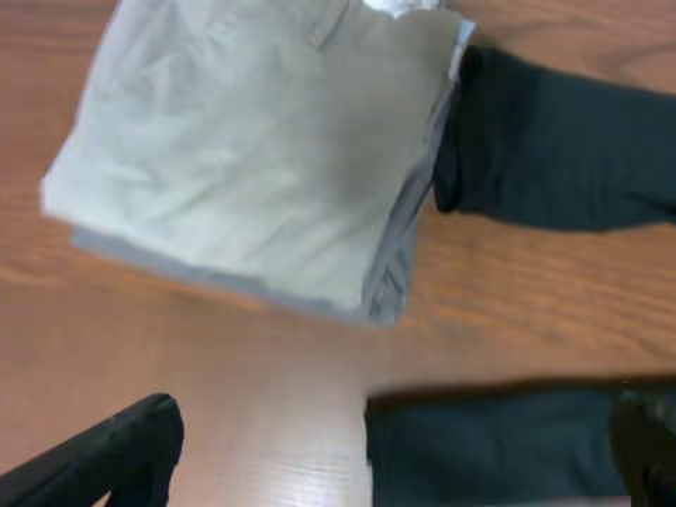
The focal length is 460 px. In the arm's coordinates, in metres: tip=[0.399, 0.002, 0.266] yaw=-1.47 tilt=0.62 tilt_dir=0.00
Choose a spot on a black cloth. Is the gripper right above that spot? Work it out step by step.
Black cloth: pixel (578, 154)
Where the gripper would land: (371, 352)
Error right in the image ≈ 0.175 m
Error up in the image ≈ 0.168 m
Image right, in the arm's axes = (cos(yaw), sin(yaw)) = (cos(-1.47), sin(-1.47)) = (0.101, -0.995)
Image up, in the arm's axes = (-sin(yaw), cos(yaw)) = (0.995, 0.101)
Move = error right × image right + error up × image up = 0.175 × (0.101, -0.995) + 0.168 × (0.995, 0.101) = (0.185, -0.157) m
New position = tip + move = (0.399, 0.002) + (0.185, -0.157) = (0.584, -0.155) m
Length of the move = √(0.185² + (-0.157)²) = 0.243 m
Lined up (within 0.02 m)? 0.243 ≥ 0.02, so no
